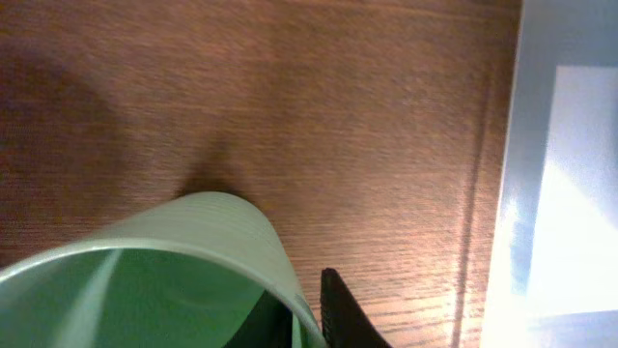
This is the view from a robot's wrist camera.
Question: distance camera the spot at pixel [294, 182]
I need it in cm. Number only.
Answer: 14.3

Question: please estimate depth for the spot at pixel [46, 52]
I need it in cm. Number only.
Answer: 12.3

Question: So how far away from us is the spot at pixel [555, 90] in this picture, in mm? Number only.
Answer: 151

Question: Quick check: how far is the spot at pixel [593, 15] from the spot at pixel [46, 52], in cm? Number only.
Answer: 24.1

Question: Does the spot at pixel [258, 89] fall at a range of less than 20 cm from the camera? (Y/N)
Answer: Y

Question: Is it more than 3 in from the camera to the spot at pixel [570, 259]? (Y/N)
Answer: Y

